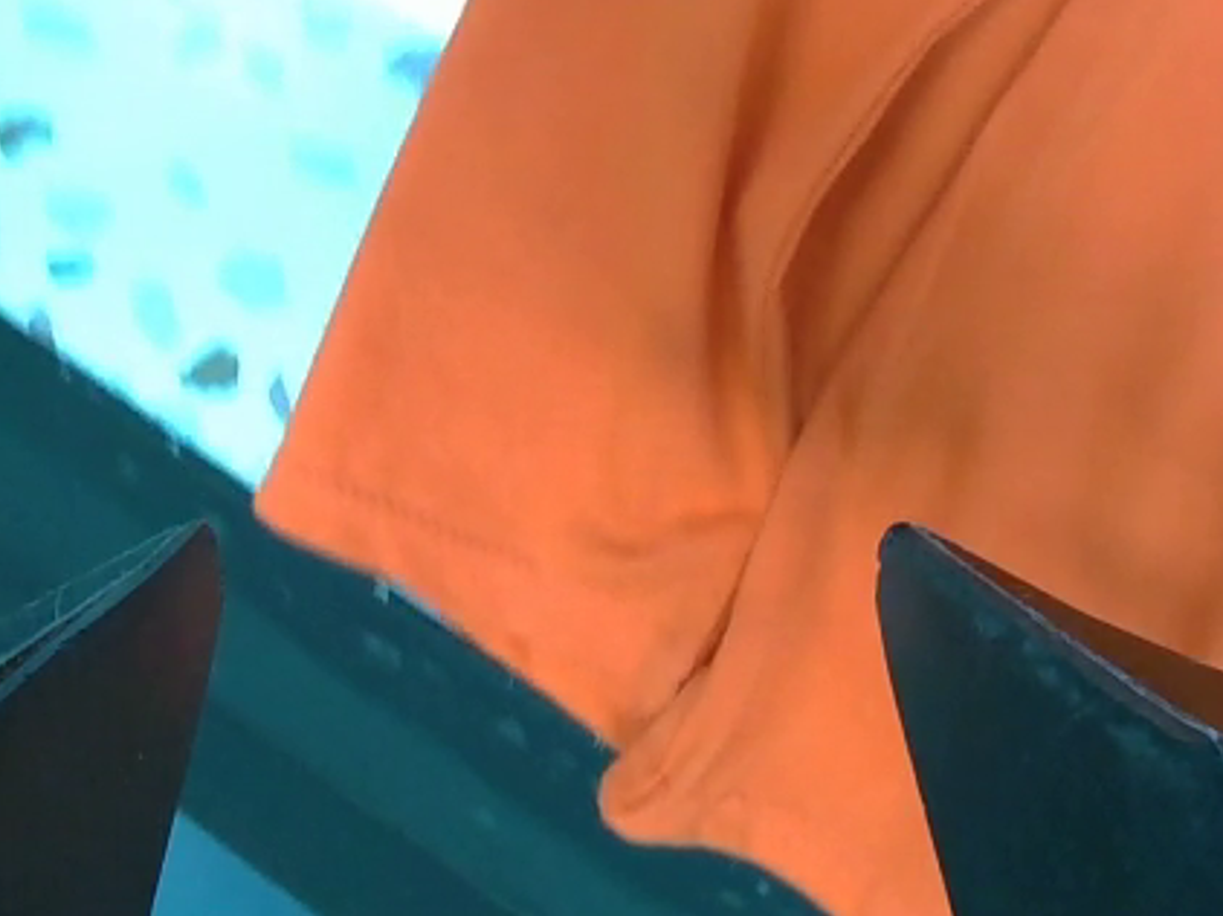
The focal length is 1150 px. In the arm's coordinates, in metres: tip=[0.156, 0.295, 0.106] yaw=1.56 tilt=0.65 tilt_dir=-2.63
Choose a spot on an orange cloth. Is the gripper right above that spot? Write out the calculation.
Orange cloth: at (934, 131)
Spot straight below the gripper: (701, 382)
Error right in the image ~ 0.038 m
Error up in the image ~ 0.048 m
Image right, in the arm's axes = (cos(yaw), sin(yaw)) = (cos(1.56), sin(1.56)) = (0.011, 1.000)
Image up, in the arm's axes = (-sin(yaw), cos(yaw)) = (-1.000, 0.011)
Move = error right * image right + error up * image up = 0.038 * (0.011, 1.000) + 0.048 * (-1.000, 0.011) = (-0.048, 0.039) m
Goal = tip + move = (0.156, 0.295) + (-0.048, 0.039) = (0.108, 0.334) m
Length of the move = sqrt((-0.048)**2 + 0.039**2) = 0.062 m
Lined up (within 0.02 m)? 0.062 >= 0.02, so no
